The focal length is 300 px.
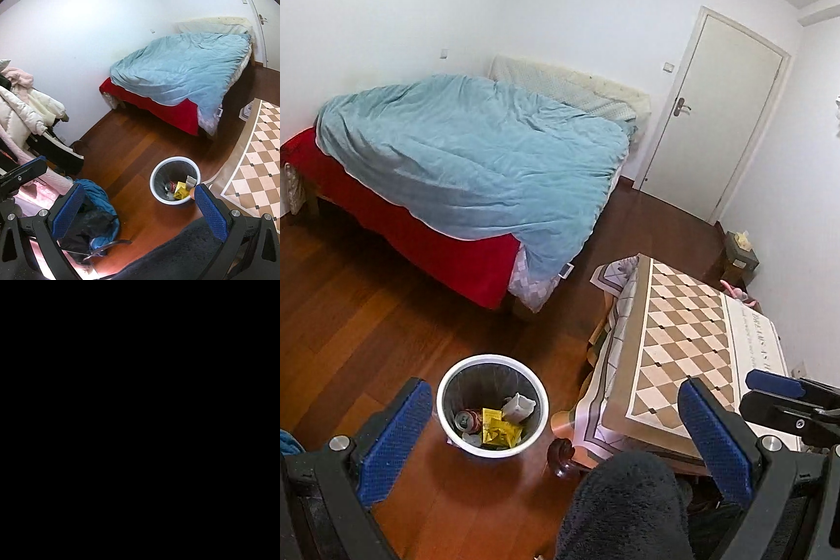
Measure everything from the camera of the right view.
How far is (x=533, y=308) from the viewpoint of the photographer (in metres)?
0.975

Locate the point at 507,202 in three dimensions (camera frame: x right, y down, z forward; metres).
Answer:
(-0.140, -0.210, 0.777)

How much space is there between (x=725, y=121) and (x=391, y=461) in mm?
3013

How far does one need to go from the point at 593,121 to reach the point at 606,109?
737mm

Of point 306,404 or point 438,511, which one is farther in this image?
point 306,404

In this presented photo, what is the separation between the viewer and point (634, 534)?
0.870ft

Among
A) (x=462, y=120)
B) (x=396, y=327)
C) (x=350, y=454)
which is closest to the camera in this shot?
(x=350, y=454)

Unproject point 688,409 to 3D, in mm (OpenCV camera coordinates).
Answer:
(49, 48, 98)

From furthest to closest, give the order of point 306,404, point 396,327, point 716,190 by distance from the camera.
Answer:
1. point 716,190
2. point 396,327
3. point 306,404

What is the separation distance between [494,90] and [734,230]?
88.21 inches

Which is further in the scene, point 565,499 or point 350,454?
point 565,499

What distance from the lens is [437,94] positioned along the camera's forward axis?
60.55 inches

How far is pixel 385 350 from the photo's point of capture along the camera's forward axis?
0.876m

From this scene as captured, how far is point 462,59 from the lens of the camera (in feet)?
6.376

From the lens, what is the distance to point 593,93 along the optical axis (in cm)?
227.0

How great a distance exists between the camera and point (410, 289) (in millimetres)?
1102

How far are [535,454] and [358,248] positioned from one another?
1172 millimetres

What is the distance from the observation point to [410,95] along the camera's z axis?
1.405 metres

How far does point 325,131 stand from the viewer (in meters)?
0.914

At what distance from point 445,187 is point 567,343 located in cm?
71.4

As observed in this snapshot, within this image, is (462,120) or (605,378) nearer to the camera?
(605,378)

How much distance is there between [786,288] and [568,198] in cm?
137.8

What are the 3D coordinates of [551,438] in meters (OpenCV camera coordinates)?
(-0.024, 0.483, 0.825)
